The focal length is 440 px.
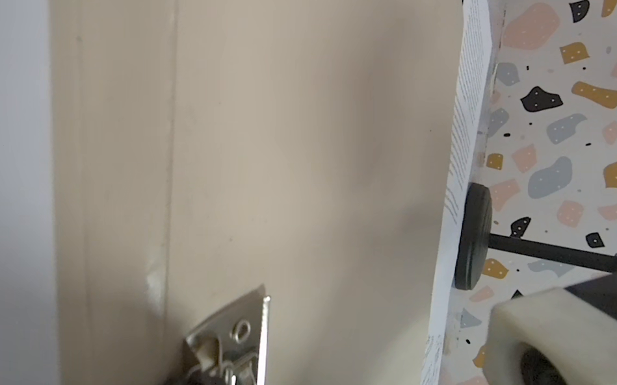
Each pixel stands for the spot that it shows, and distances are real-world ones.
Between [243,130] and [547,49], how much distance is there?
65.5 centimetres

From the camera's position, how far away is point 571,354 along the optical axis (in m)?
0.13

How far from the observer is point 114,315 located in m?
0.07

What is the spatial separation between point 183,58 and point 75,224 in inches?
1.34

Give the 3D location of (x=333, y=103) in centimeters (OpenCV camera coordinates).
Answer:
(0.6, -2.6, 13.9)

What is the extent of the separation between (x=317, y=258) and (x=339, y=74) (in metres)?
0.06

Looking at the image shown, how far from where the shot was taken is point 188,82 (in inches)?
3.09

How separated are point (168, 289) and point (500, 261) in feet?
2.24

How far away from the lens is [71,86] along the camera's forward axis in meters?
0.06

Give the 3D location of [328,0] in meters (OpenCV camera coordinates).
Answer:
(0.005, -0.051, 0.127)

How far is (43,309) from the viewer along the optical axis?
0.190 feet

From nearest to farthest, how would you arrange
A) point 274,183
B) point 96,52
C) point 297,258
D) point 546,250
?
point 96,52 → point 274,183 → point 297,258 → point 546,250

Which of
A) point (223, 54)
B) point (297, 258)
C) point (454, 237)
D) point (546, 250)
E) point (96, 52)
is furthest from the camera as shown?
point (546, 250)

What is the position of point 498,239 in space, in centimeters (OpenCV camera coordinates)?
(19.5, 4.4, 54.6)

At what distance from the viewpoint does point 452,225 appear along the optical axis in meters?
0.46

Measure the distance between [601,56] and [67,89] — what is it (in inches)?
27.86

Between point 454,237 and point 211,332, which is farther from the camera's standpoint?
point 454,237

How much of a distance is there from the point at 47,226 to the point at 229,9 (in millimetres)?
54

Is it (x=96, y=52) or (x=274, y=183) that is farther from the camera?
(x=274, y=183)

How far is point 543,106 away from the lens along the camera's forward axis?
2.170 ft

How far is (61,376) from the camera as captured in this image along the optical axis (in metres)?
0.06

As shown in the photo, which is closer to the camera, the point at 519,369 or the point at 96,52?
the point at 96,52

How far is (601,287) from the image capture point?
0.455 ft
